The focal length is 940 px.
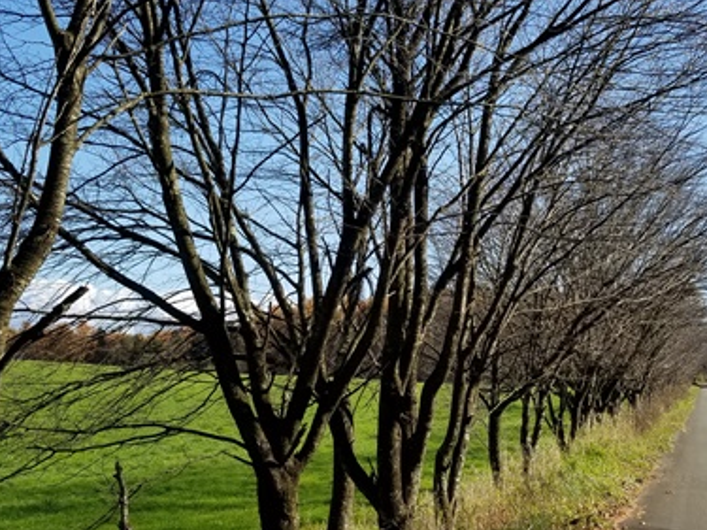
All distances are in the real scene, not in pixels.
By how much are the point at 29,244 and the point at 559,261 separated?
7286 millimetres

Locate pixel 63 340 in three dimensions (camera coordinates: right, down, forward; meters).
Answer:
(-2.23, 0.58, 7.47)

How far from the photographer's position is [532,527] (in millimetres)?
10030

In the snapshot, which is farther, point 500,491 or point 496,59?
point 500,491

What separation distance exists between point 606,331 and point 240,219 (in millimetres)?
12621

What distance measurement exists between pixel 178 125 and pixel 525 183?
3002mm

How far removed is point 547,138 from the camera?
7.98 meters

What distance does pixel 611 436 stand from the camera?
24441 millimetres

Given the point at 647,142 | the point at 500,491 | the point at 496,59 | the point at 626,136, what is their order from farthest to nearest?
the point at 500,491, the point at 647,142, the point at 626,136, the point at 496,59

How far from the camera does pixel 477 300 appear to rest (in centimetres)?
1290

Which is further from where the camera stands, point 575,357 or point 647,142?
point 575,357

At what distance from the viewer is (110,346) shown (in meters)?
8.03

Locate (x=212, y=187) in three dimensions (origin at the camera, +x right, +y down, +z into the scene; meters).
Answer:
(-1.06, -0.59, 7.15)

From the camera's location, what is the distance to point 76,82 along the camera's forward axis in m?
4.21

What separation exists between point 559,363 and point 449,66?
23.6 feet

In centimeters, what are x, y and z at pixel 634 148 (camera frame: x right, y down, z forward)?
(294, -122, 960)

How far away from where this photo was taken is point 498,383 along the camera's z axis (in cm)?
1633

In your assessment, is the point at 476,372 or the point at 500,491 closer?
the point at 476,372

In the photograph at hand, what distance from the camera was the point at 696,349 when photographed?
162 ft

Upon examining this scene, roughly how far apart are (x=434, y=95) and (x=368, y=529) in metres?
8.86

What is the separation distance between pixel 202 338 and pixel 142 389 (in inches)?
25.5

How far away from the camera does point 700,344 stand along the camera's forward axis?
47.7m

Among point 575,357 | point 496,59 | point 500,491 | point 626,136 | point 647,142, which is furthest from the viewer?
point 575,357
